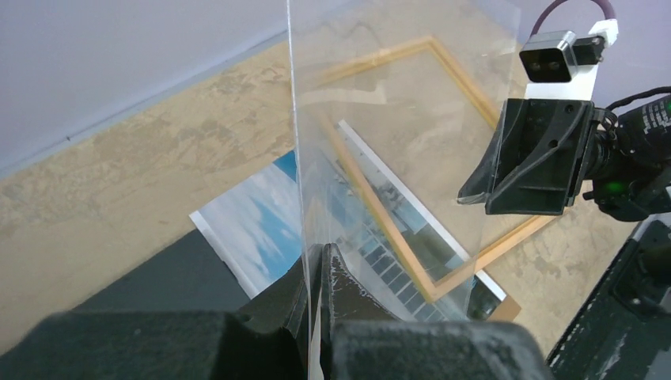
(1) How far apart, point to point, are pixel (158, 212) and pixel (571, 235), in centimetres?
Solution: 67.8
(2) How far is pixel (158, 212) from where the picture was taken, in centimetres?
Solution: 49.0
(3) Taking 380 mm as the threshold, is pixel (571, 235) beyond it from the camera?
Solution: yes
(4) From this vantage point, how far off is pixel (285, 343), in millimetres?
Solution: 47
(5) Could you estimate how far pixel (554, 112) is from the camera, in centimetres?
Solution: 30.7
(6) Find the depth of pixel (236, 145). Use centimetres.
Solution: 55.3
